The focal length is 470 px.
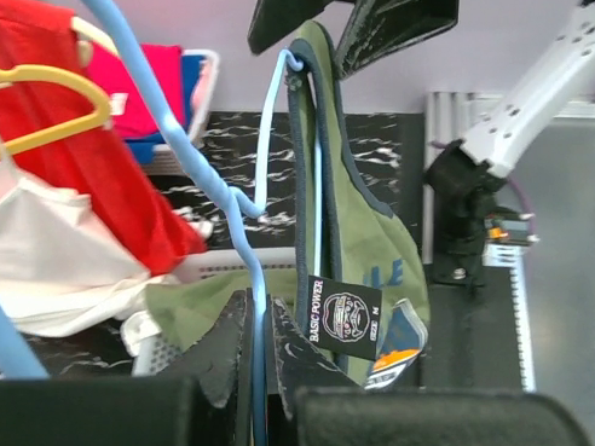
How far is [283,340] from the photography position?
0.105 m

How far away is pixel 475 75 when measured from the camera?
2.847 feet

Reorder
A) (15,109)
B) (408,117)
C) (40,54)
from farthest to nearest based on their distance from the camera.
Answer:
1. (408,117)
2. (15,109)
3. (40,54)

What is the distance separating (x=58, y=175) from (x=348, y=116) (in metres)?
0.568

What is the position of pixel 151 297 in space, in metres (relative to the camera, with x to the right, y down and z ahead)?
(-0.168, 0.087, 0.531)

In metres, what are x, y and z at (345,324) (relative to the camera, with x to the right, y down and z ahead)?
(0.024, 0.052, 0.242)

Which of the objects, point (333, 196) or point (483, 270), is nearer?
point (333, 196)

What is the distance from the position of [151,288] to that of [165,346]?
73 mm

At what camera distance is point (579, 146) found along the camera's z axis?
79.0cm

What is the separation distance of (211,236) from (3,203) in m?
0.356

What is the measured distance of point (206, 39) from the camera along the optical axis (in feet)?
2.904

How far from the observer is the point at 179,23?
87.1 centimetres

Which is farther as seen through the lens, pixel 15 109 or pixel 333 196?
pixel 15 109

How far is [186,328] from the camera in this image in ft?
1.572

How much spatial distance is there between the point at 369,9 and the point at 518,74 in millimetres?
717

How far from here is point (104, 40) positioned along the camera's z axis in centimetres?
36.6

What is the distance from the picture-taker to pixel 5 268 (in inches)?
19.56
